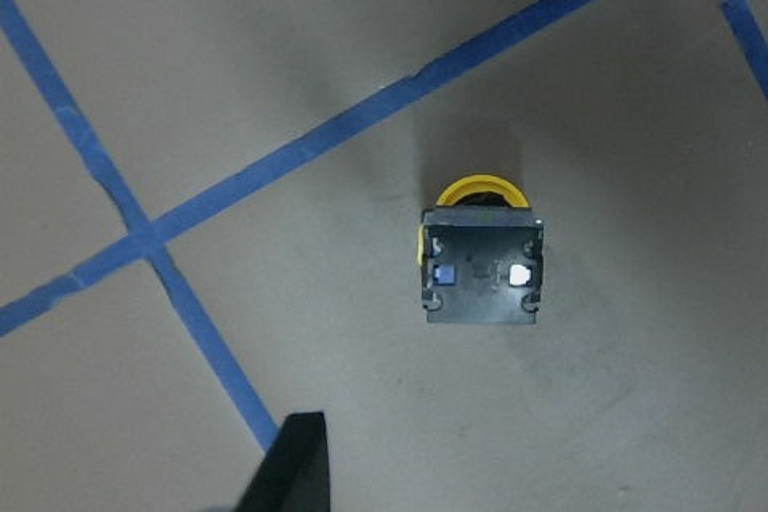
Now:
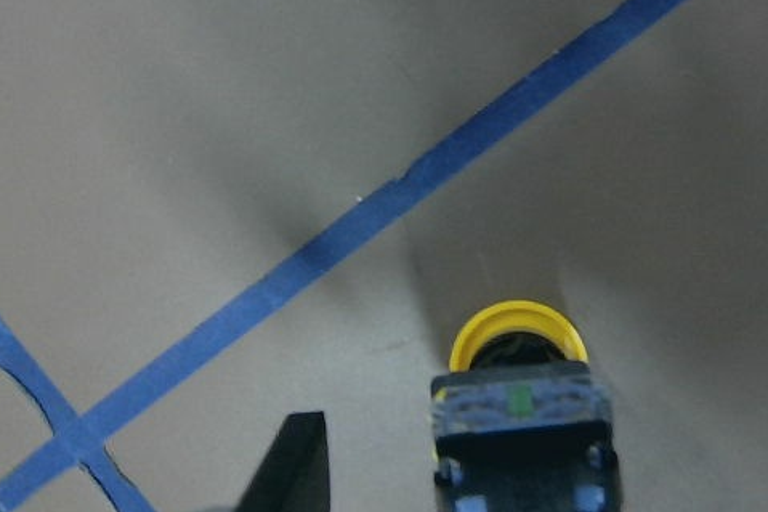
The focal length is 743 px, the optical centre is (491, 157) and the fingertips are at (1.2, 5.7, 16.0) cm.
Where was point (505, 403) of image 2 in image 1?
[474, 218]
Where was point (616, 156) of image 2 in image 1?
[574, 80]
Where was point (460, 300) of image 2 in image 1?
[446, 171]
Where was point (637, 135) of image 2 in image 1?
[591, 66]
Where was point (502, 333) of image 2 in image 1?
[474, 195]
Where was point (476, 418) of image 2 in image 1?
[455, 220]
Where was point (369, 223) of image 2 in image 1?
[387, 106]
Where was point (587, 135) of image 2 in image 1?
[555, 62]
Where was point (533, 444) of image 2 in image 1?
[490, 238]
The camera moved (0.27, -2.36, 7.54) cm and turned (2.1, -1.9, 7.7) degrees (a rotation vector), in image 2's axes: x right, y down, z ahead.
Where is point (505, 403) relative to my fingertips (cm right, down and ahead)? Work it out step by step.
Match in image 1: (474, 218)
Lens distortion: small
Without the rotation = (474, 218) rotated by (-2.1, 1.9, -7.7) degrees = (509, 246)
Shift in y = 246 - 403 = -157 px
Pixels from centre = 246 - 157 = 89 px
Depth = (focal length * move down - pixels from centre * move ahead) / shift = (743 * (-2.36) - 89 * 7.54) / (-157) = (-1753.48 - 671.06) / (-157) = -2424.54 / (-157) = 15.4 cm
Right of the camera = (x - centre x) * depth / focal length = (505 - 491) * 15.4 / 743 = 0.3 cm
Down from the camera = (y - centre y) * depth / focal length = (403 - 157) * 15.4 / 743 = 5.1 cm
Offset = (right, down, depth) - fingertips = (0.3, 5.1, 15.4) - (1.2, 5.7, 16.0) = (-0.9, -0.6, -0.6) cm
Would closing now pinch that exact spot? yes
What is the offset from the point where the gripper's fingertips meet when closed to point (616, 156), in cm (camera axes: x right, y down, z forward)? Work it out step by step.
Match in image 1: (574, 80)
Lens distortion: small
Without the rotation = (574, 80) rotated by (-2.1, 1.9, -7.7) degrees = (589, 95)
Shift in y = 95 - 156 = -61 px
Pixels from centre = 95 - 157 = -62 px
Depth = (focal length * move down - pixels from centre * move ahead) / shift = (743 * (-2.36) - (-62) * 7.54) / (-61) = (-1753.48 - (-467.48)) / (-61) = -1286 / (-61) = 21.1 cm
Right of the camera = (x - centre x) * depth / focal length = (616 - 491) * 21.1 / 743 = 3.5 cm
Down from the camera = (y - centre y) * depth / focal length = (156 - 157) * 21.1 / 743 = 0.0 cm
Offset = (right, down, depth) - fingertips = (3.5, 0.0, 21.1) - (1.2, 5.7, 16.0) = (2.3, -5.7, 5.1) cm
Would closing now pinch that exact spot? no
